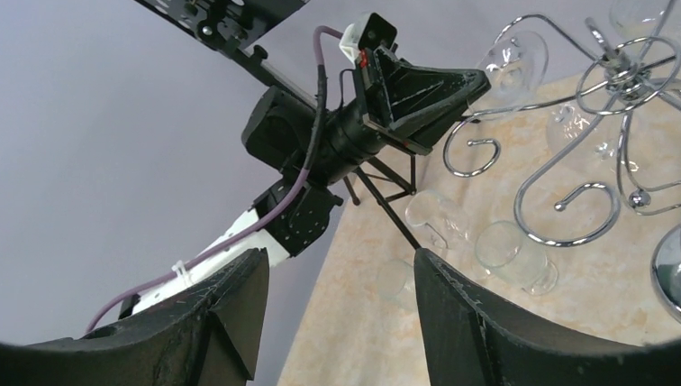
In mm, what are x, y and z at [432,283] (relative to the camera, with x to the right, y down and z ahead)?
(28, 28, 117)

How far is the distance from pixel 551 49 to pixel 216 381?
75.5cm

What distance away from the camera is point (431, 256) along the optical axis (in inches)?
5.05

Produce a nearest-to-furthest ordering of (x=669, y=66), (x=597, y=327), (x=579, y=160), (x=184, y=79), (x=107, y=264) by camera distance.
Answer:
(x=669, y=66), (x=597, y=327), (x=579, y=160), (x=107, y=264), (x=184, y=79)

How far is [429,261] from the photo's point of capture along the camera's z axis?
0.410ft

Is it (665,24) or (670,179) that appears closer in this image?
(665,24)

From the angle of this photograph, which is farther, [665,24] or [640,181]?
[640,181]

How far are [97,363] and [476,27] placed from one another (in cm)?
76.0

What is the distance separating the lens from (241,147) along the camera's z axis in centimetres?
94.5

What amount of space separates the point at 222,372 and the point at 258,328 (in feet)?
0.12

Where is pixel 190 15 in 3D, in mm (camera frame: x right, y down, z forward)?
(-225, -266, 593)

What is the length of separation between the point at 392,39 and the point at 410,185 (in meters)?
0.44

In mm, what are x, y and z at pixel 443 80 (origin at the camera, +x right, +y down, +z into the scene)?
(86, -93, 323)

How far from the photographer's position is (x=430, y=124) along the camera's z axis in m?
0.34

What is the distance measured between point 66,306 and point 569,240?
0.85 metres

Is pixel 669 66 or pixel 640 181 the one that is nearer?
pixel 669 66

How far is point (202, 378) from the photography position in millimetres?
81

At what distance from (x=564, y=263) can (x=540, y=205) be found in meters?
0.11

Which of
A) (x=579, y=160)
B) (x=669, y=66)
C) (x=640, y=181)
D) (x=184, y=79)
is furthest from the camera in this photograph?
(x=184, y=79)

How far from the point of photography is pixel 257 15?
0.55 meters

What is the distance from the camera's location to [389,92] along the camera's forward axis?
35.4 centimetres

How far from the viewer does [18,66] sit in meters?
0.71

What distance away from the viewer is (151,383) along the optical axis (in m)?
0.06
